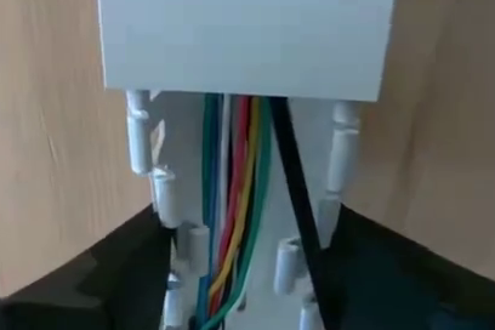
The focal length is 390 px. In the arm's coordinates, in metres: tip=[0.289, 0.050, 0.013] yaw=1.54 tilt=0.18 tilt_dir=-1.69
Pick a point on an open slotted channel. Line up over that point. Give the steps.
Open slotted channel: at (166, 189)
Where the gripper would land: (242, 217)
Gap right in the image ≈ -0.015 m
Gap up in the image ≈ 0.018 m
Image right, in the arm's axes = (cos(yaw), sin(yaw)) = (cos(1.54), sin(1.54)) = (0.031, 1.000)
Image up, in the arm's axes = (-sin(yaw), cos(yaw)) = (-1.000, 0.031)
Move = gap right × image right + gap up × image up = -0.015 × (0.031, 1.000) + 0.018 × (-1.000, 0.031) = (-0.018, -0.014) m
Goal = tip + move = (0.289, 0.050) + (-0.018, -0.014) = (0.271, 0.036) m
Distance to move = √((-0.018)² + (-0.014)²) = 0.023 m
Lined up to begin with (within 0.02 m)? 0.023 ≥ 0.02, so no
